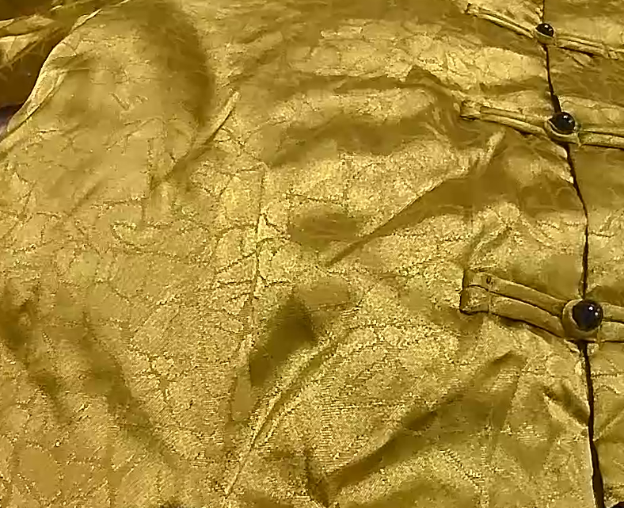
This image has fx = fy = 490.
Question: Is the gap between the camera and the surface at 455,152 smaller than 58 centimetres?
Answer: Yes

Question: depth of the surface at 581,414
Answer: 17.3 centimetres

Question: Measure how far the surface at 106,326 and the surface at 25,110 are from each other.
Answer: 16.3 centimetres

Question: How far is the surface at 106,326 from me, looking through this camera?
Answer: 19.7 centimetres

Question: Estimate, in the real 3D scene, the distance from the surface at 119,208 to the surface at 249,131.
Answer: 7.6 centimetres

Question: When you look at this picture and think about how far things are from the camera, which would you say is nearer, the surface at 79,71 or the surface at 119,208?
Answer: The surface at 119,208

